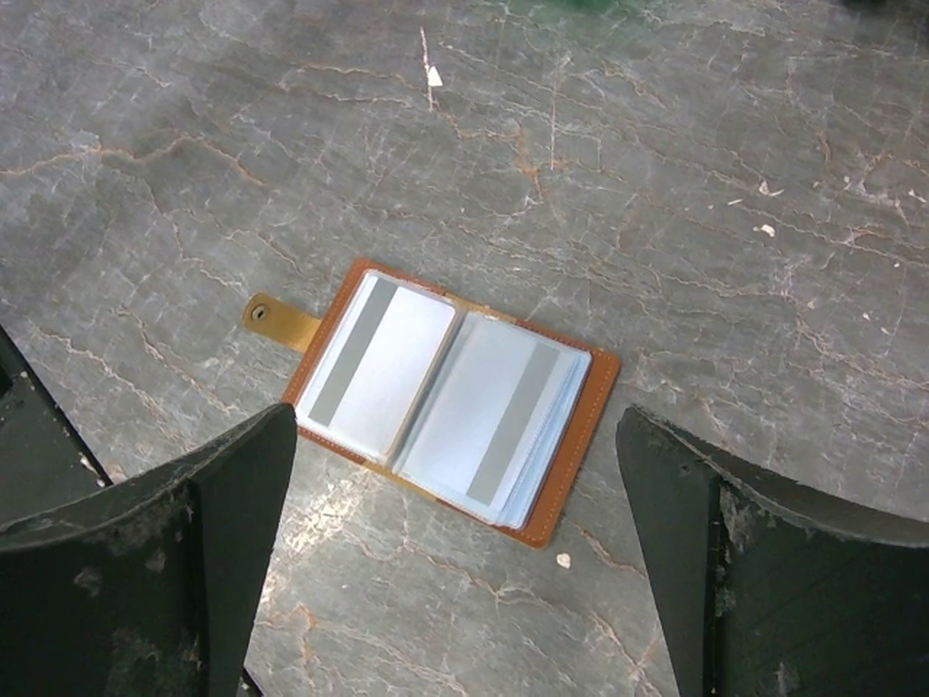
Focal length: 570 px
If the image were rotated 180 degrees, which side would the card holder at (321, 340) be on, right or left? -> right
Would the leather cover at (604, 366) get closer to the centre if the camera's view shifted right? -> yes
